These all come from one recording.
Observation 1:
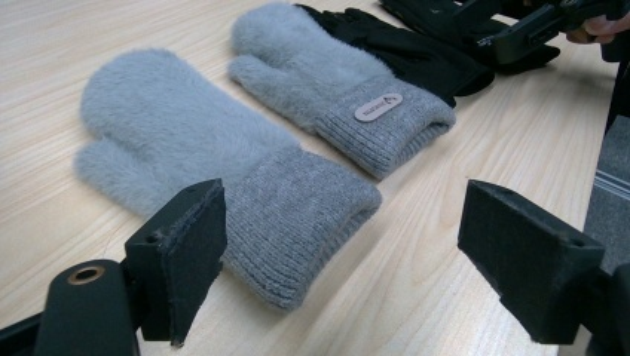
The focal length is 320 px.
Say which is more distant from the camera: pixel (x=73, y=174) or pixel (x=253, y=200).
Pixel (x=73, y=174)
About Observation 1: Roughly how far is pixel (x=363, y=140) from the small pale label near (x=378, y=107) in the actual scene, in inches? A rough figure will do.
Around 1 in
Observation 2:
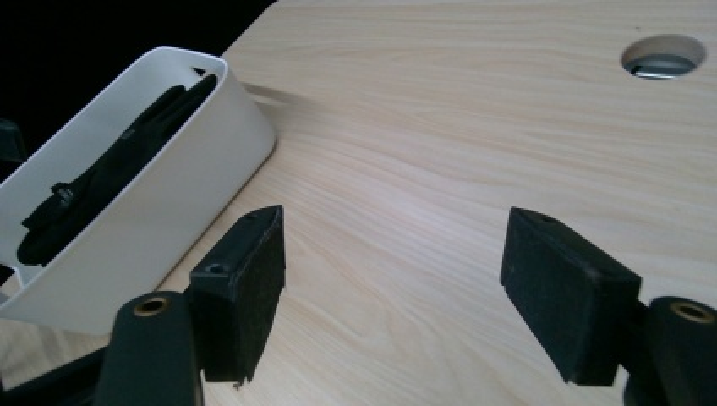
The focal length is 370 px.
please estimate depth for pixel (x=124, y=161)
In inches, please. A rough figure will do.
Around 12 in
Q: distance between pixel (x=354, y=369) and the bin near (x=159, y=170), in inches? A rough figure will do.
Around 9 in
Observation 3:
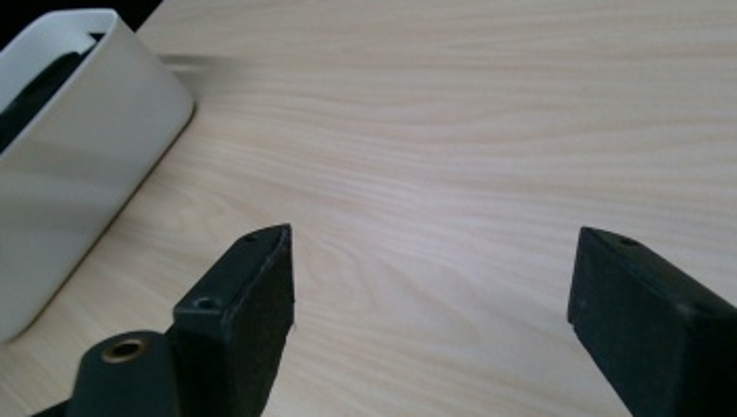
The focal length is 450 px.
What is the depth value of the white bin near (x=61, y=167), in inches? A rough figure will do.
Around 14 in
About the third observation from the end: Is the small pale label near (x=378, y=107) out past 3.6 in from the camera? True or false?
True
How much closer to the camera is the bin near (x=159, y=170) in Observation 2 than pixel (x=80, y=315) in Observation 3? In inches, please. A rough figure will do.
2 in
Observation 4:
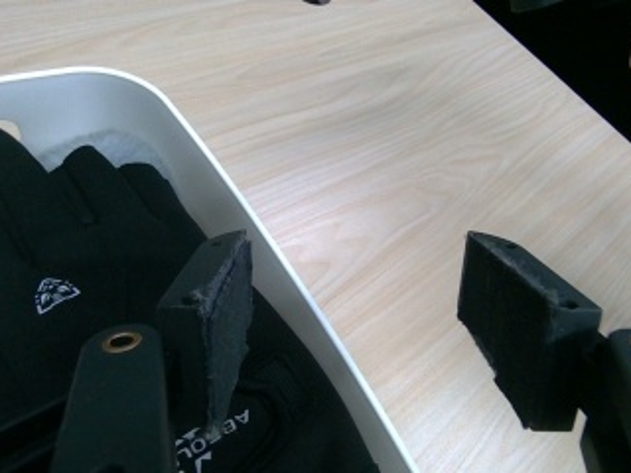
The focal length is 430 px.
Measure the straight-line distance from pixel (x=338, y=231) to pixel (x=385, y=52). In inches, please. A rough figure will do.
Around 10 in
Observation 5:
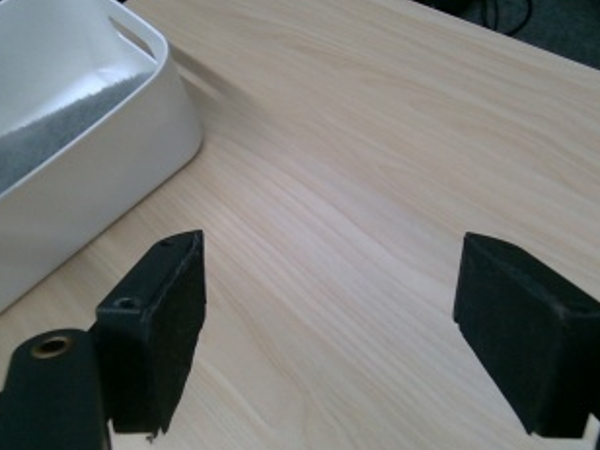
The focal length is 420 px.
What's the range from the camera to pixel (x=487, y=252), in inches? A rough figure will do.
Around 3 in
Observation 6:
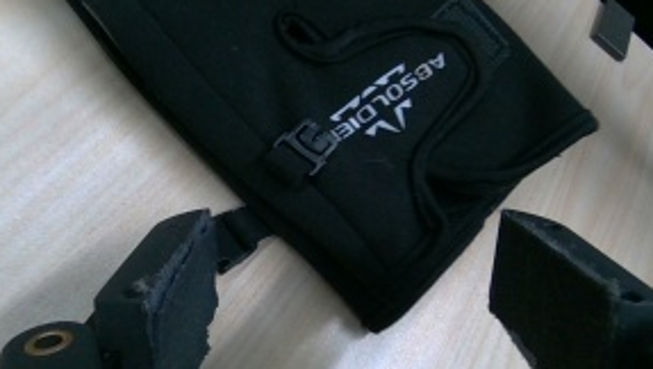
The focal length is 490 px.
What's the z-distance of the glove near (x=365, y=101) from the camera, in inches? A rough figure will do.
Around 6 in
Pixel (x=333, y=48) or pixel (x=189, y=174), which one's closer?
Pixel (x=189, y=174)
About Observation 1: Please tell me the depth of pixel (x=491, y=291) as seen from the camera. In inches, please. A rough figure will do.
Around 6 in
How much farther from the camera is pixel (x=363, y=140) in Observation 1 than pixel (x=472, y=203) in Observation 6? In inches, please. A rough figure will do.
2 in
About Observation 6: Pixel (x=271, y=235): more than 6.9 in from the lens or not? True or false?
False
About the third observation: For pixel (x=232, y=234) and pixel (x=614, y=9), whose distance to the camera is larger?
Pixel (x=232, y=234)
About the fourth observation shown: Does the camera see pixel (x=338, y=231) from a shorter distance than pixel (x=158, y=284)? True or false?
False
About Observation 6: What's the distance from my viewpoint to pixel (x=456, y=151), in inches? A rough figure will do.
Around 6 in
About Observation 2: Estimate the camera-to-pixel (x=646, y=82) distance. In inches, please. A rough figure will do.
Around 10 in
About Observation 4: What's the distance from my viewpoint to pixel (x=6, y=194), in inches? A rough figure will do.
Around 7 in
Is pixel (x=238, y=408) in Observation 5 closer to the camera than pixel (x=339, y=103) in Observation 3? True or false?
True
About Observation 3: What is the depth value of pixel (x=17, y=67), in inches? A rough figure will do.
Around 18 in
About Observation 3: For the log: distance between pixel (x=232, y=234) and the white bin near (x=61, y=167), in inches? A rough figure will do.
Around 6 in
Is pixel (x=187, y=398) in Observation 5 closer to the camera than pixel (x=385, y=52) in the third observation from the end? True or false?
True
